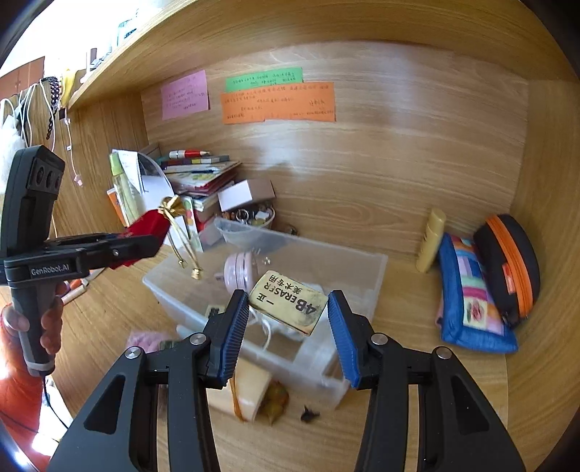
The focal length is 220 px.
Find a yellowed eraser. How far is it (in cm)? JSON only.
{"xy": [281, 297], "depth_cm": 11.8}
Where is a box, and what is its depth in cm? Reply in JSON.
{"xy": [252, 190], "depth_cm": 34.7}
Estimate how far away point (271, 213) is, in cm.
38.7
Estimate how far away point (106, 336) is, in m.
0.23
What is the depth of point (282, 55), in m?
0.26
